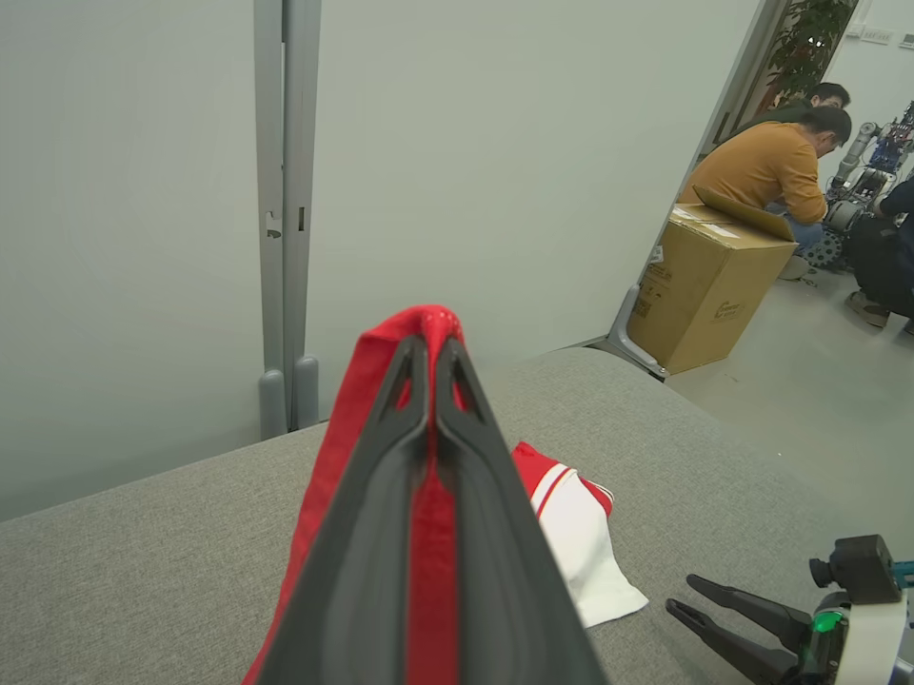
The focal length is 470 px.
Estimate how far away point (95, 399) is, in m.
0.518
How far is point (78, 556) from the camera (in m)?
0.314
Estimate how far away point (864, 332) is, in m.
1.837
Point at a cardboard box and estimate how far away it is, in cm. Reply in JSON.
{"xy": [727, 244], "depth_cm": 110.4}
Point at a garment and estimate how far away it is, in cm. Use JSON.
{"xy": [762, 169], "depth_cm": 183.7}
